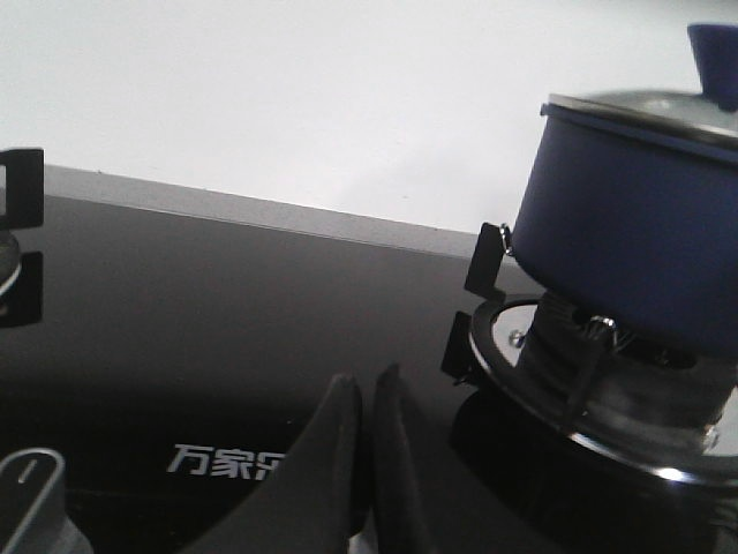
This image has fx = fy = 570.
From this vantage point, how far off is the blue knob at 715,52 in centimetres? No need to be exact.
27 cm
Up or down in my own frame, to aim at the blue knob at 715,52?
Up
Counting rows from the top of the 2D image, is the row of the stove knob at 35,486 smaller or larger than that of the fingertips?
Larger
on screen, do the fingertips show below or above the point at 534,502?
Above
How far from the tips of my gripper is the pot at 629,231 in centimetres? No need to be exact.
18 cm
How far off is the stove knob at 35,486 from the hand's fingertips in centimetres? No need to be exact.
9 cm
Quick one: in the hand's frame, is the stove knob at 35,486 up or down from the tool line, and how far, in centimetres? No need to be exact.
3 cm down
